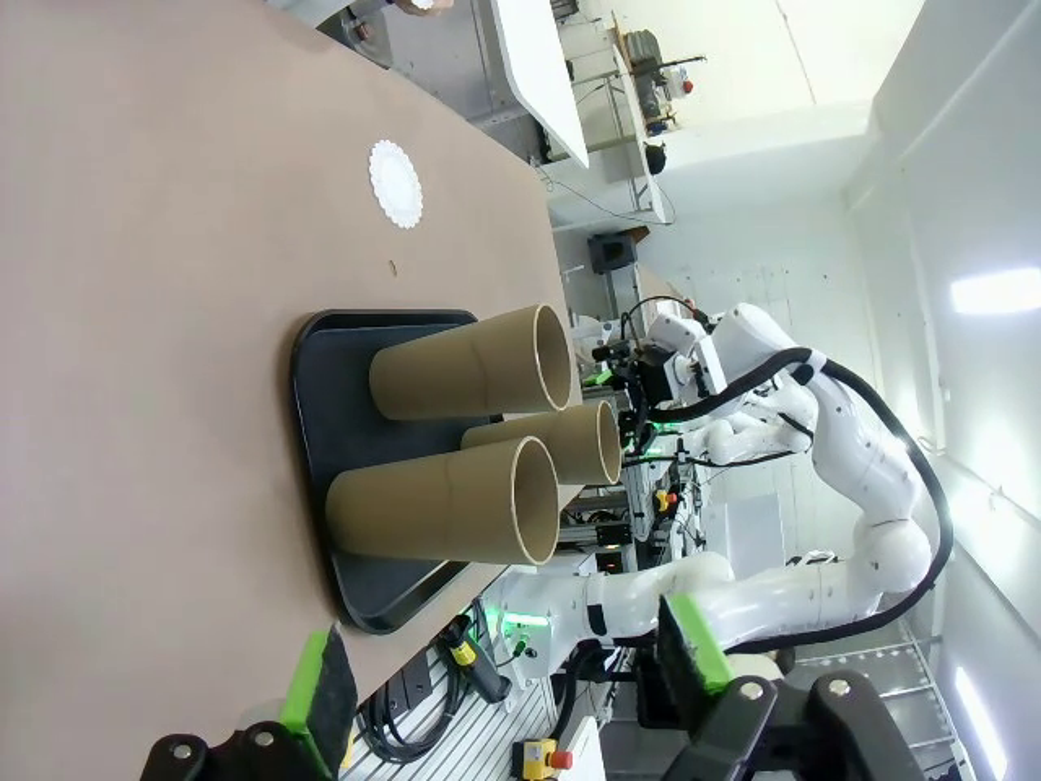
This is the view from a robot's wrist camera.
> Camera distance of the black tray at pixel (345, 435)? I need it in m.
I'd say 0.458 m.
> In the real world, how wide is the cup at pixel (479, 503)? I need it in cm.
My estimate is 7.0 cm.
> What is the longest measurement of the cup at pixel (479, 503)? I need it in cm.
17.0 cm end to end.
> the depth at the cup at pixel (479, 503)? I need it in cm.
It's about 36.2 cm away.
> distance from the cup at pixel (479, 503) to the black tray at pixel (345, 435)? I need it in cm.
15.2 cm or so.
